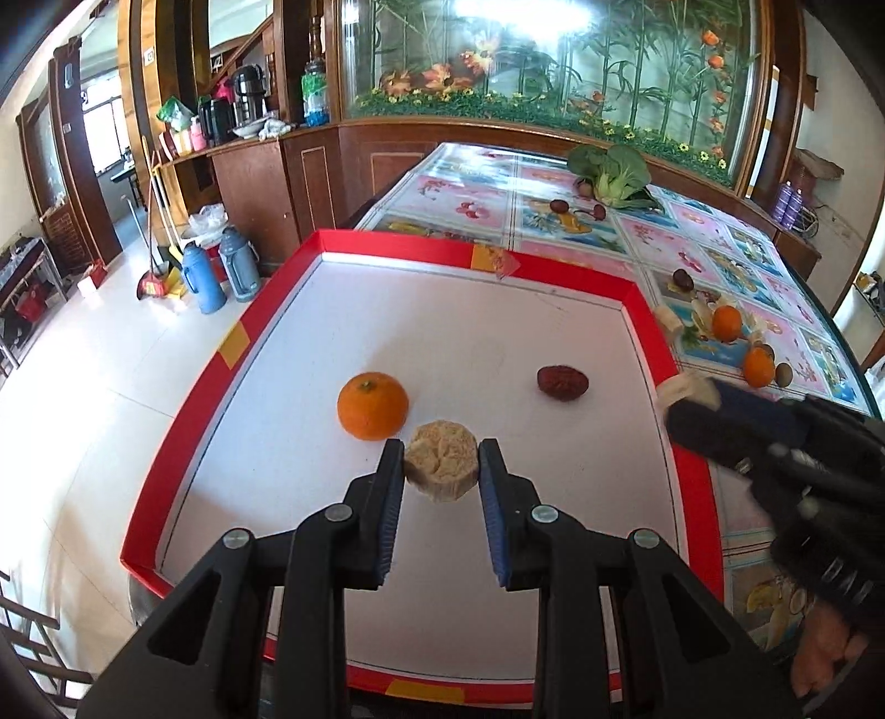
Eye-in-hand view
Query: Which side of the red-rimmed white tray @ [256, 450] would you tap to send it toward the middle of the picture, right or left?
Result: left
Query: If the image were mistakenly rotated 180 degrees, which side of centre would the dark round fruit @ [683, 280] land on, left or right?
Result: left
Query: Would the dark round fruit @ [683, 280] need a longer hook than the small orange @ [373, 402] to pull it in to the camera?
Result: yes
